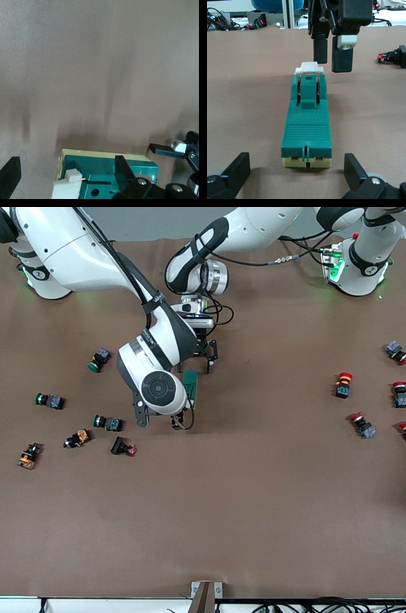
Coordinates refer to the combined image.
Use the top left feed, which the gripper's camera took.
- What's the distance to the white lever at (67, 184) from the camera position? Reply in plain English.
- That's 14.4 centimeters.
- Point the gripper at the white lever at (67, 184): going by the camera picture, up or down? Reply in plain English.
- That's a move down.
